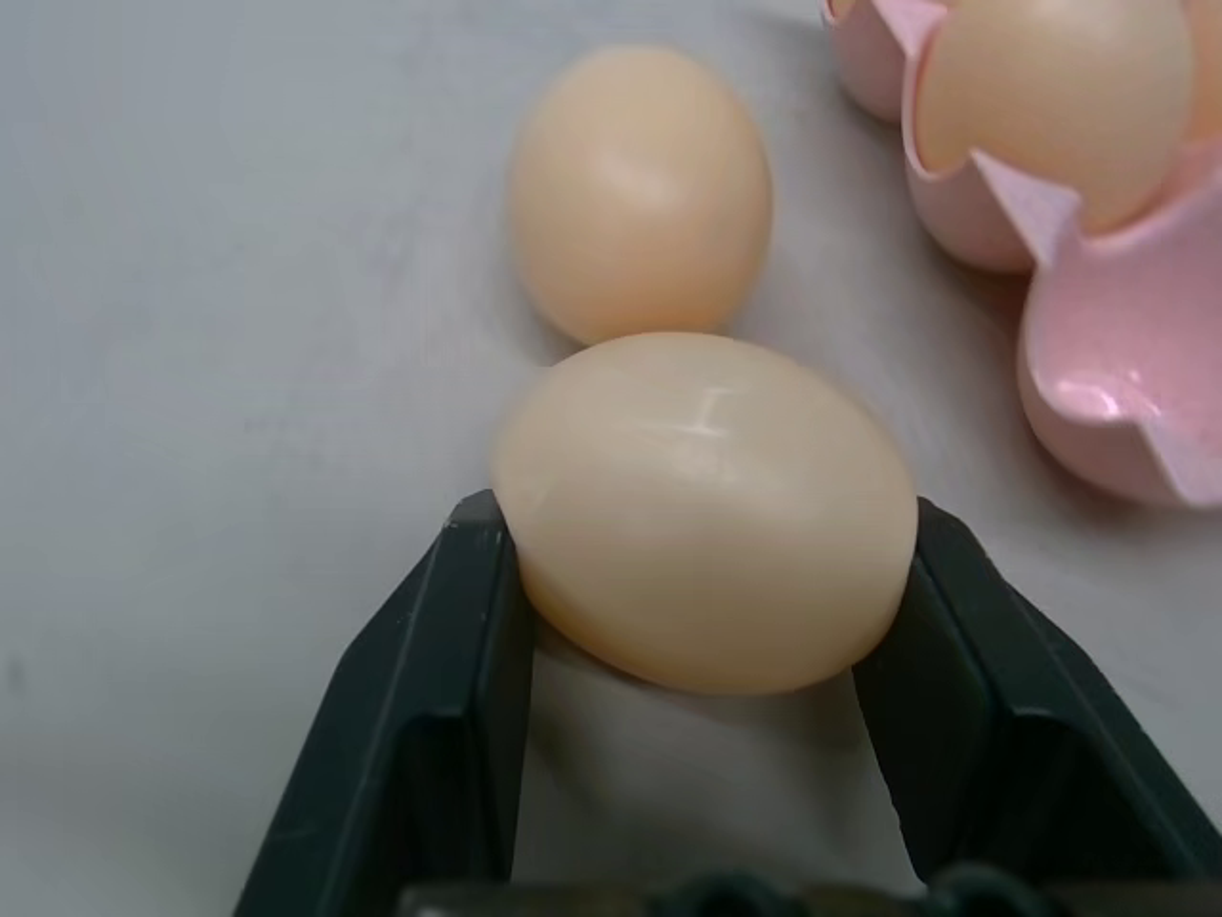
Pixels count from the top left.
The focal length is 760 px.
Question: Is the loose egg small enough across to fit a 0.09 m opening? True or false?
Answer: true

